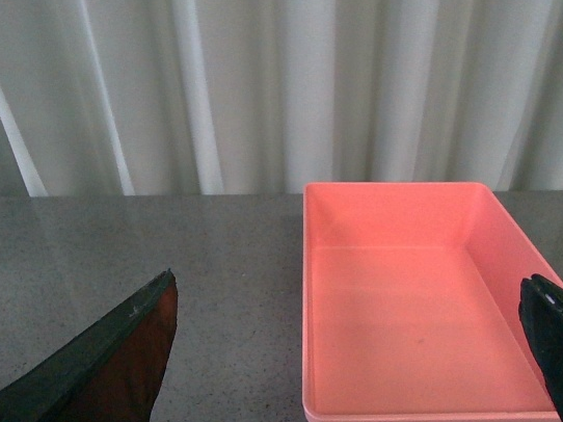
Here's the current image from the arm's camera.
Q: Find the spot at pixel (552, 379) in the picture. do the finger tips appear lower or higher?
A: Higher.
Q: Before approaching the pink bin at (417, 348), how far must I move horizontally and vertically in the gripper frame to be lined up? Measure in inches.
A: Right by 4.2 in, down by 11.5 in.
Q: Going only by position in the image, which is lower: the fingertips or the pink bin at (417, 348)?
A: The pink bin at (417, 348).
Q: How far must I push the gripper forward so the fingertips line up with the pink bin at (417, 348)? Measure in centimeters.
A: ~21.9 cm.
